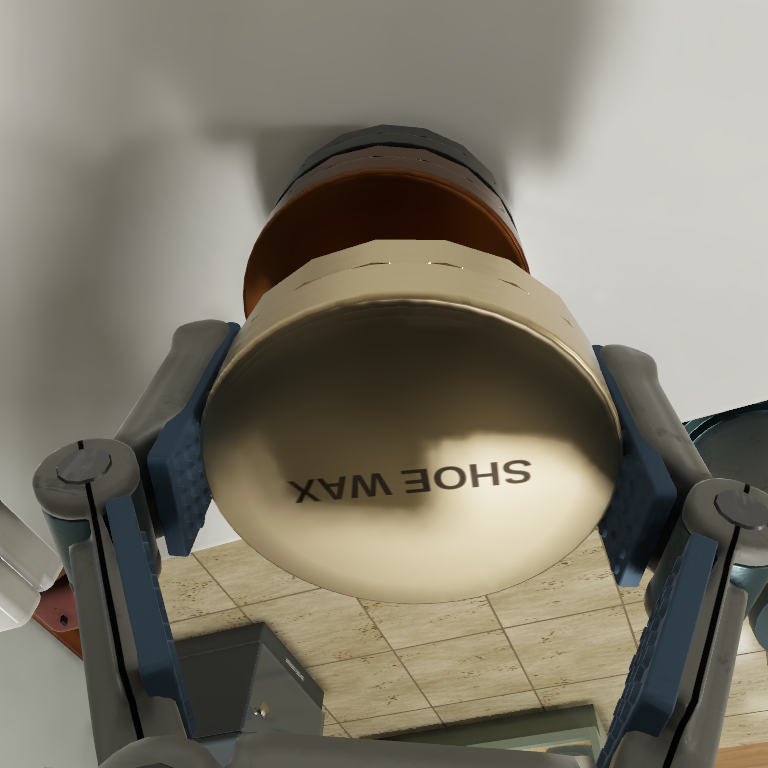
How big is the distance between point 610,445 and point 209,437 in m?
0.069

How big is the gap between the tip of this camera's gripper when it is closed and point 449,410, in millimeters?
31

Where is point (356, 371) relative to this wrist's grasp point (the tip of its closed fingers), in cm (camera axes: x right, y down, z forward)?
(-1.0, -0.6, -3.4)

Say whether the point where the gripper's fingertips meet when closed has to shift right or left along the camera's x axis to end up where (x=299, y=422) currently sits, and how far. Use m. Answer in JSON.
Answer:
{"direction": "left", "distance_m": 0.020}

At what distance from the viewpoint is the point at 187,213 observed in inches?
7.88

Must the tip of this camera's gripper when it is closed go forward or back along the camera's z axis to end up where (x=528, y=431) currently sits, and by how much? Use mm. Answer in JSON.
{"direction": "back", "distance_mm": 28}

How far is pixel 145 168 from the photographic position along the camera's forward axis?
0.192 metres

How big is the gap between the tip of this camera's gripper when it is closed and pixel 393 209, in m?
0.047

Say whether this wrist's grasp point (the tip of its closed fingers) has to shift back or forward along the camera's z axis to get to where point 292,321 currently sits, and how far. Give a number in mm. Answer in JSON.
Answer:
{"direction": "back", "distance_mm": 39}

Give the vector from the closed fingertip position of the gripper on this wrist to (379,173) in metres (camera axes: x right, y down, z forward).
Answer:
(-0.006, -0.052, 0.010)

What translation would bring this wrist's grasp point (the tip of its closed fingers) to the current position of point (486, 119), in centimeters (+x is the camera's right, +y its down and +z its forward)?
(2.3, -7.8, 4.4)

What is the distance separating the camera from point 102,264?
0.212m

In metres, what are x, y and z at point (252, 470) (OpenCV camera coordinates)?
(-0.024, 0.016, 0.117)

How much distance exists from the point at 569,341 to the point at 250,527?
70 millimetres

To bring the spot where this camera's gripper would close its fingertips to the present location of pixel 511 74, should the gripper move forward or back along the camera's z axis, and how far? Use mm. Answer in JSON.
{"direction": "forward", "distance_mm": 37}

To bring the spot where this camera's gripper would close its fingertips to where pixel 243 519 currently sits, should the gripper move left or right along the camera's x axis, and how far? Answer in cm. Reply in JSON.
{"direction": "left", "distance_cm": 3.3}

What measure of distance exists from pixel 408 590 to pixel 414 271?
0.232 feet

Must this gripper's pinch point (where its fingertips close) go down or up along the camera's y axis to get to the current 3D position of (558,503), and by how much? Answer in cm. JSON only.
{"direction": "down", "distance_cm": 1.8}

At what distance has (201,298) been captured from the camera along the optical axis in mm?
217

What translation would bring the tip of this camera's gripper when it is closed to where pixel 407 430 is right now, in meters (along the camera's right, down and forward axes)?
(-0.001, 0.004, -0.027)
